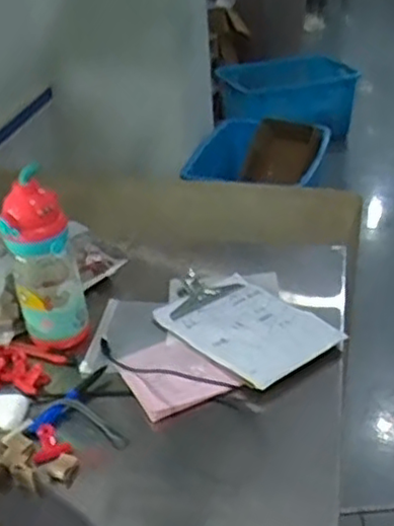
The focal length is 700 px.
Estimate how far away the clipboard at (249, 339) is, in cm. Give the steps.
Endpoints: (153, 311), (346, 338)
Physical size ~ 24.2 cm
Apparent size = sqrt((346 - 153)**2 + (338 - 311)**2) = 195 px
Depth = focal length * physical size / apparent size = 700 * 24.2 / 195 = 86.9 cm
